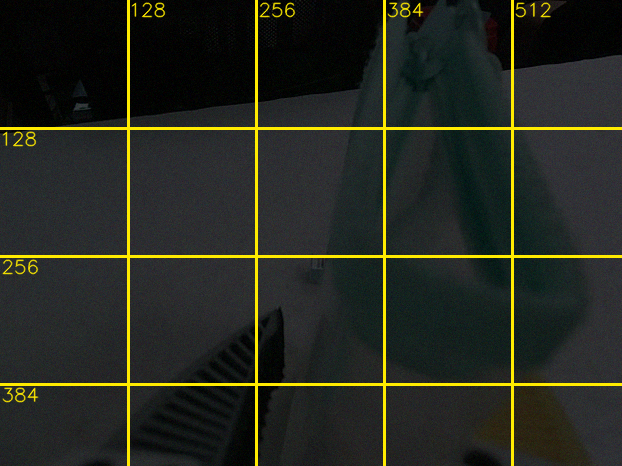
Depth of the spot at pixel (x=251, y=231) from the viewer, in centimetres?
36.2
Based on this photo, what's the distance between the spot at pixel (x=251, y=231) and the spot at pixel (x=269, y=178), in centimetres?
7.4
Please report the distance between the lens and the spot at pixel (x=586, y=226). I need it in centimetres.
38.0
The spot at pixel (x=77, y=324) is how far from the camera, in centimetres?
29.2
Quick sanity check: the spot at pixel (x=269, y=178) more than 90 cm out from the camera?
No.
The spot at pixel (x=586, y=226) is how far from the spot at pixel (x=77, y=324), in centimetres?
40.8
